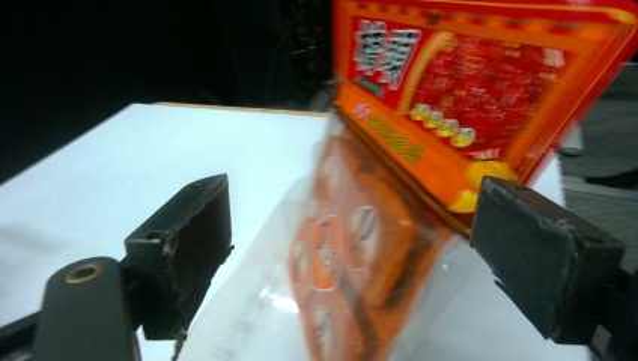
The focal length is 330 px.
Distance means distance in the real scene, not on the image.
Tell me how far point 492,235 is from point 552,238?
21mm

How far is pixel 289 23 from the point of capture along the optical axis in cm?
173.4

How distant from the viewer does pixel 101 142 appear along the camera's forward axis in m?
0.62

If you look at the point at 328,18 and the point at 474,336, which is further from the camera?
the point at 328,18

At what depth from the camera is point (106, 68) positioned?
1290mm

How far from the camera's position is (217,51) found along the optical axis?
1.56 meters

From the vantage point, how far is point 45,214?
1.539ft

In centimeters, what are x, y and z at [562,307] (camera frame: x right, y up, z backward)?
(4.8, -2.5, -6.4)

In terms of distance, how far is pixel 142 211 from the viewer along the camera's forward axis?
441mm

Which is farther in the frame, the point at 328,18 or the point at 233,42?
the point at 328,18

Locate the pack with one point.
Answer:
(452, 119)

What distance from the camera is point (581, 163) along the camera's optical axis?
4.118 feet

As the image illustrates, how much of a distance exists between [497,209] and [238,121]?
22.02 inches

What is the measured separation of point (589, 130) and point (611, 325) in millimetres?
1760

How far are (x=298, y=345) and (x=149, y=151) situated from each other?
0.45 meters

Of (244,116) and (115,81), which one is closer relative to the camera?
(244,116)

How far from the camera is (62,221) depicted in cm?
45.1

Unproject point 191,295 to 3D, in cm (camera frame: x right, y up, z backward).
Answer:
(-2.9, -2.6, -7.4)
